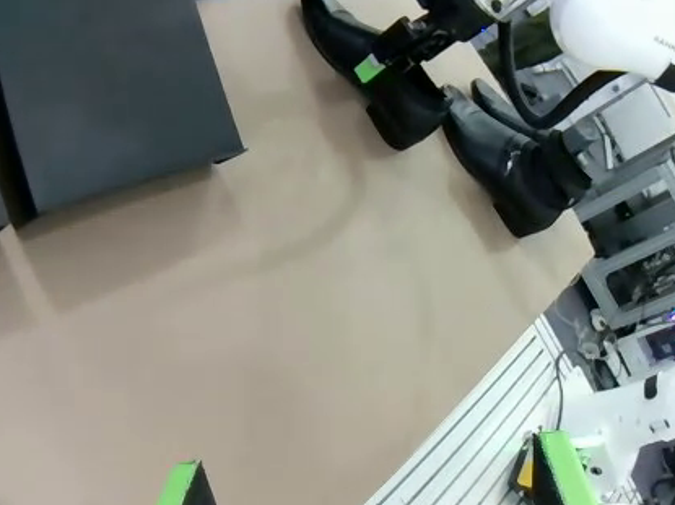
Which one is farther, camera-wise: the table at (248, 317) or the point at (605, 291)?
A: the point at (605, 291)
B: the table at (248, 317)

A

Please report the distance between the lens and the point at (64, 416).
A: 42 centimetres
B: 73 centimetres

A

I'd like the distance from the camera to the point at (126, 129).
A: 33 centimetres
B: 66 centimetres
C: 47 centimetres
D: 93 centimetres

C

